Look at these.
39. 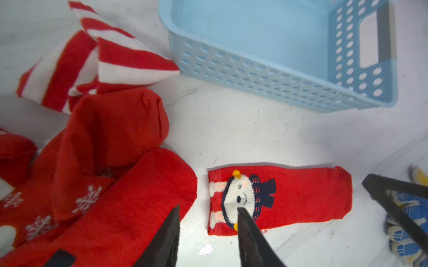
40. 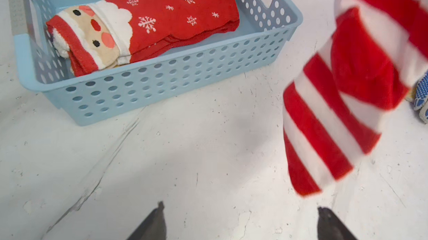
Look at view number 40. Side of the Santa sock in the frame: left.
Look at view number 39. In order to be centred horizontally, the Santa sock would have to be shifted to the left.
